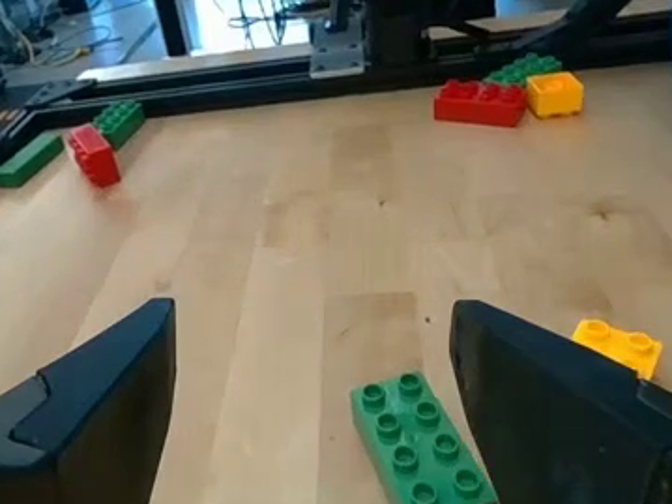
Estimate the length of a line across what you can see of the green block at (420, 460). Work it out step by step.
Actual size ≈ 3.2 cm
Edge pixels: (381, 478), (461, 443)
Size in pixels = sqrt((461 - 381)^2 + (478 - 443)^2) = 87 px
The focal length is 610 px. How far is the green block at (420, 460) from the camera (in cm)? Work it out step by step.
Depth = focal length * actual size / size in pixels = 610 * 3.2 / 87 = 22.4 cm
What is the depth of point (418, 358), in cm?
28.9
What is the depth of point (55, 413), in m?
0.067
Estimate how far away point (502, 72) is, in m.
0.501
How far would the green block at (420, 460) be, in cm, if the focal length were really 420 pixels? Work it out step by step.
Depth = focal length * actual size / size in pixels = 420 * 3.2 / 87 = 15.4 cm
